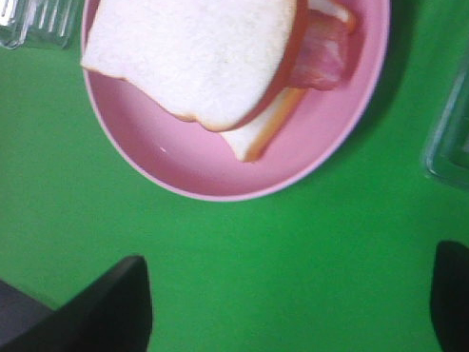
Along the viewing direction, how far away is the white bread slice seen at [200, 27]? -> 26.4 cm
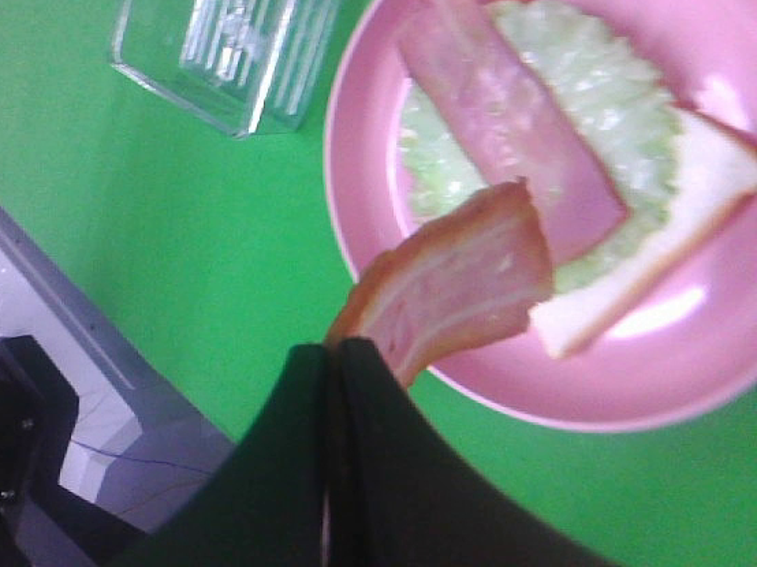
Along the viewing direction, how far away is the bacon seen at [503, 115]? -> 28.0 cm
